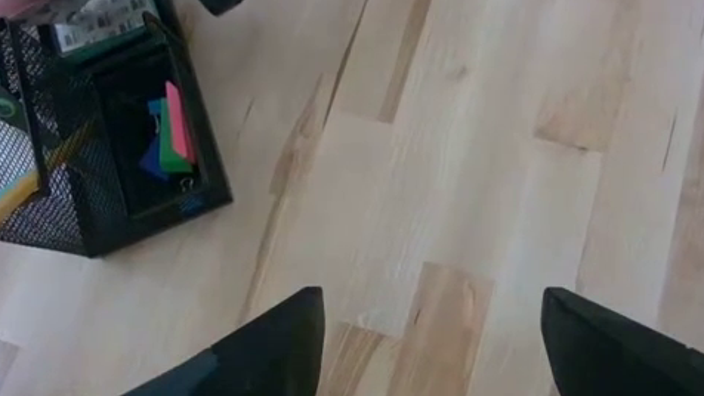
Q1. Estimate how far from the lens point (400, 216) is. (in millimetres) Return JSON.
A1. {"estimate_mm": 315}

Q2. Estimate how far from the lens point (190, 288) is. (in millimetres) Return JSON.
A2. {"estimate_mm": 326}

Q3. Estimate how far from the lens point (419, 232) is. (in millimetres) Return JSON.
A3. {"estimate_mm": 310}

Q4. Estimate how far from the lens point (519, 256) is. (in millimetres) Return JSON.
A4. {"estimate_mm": 295}

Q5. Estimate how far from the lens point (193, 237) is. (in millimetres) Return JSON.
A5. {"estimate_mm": 335}

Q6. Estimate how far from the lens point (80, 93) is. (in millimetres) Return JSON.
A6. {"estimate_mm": 325}

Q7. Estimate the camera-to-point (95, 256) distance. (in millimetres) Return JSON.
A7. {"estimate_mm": 338}

